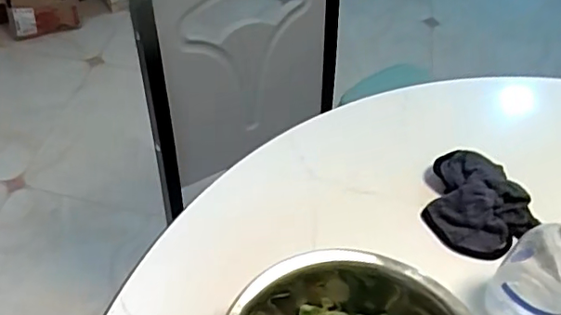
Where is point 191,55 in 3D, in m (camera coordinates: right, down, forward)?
(-0.143, -0.164, 0.896)

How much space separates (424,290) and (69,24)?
6.698 ft

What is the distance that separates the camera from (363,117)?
87.0 centimetres

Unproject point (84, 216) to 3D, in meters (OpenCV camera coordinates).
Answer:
(-0.552, 0.168, 1.549)

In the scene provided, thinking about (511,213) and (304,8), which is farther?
(304,8)

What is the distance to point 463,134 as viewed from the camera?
92.2 cm

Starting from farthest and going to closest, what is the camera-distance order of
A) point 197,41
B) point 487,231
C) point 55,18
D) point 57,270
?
point 55,18
point 57,270
point 197,41
point 487,231

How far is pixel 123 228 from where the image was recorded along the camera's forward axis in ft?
4.922

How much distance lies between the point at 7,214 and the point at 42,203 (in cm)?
9.8

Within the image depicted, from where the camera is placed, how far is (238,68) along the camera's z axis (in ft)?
3.108

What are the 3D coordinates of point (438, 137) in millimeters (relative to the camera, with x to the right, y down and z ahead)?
(248, -31, 918)

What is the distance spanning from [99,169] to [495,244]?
4.185 ft

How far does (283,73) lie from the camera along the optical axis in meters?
0.976

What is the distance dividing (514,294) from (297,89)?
0.524m

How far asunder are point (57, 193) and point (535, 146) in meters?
1.287

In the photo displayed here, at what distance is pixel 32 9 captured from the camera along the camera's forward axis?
211.1cm

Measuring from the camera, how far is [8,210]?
1.561 m

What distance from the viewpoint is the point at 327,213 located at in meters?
0.768

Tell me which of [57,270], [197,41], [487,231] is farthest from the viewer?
[57,270]

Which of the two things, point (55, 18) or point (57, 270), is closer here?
point (57, 270)

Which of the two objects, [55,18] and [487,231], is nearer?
[487,231]

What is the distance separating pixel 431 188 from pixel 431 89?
205mm

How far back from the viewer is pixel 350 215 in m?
0.762
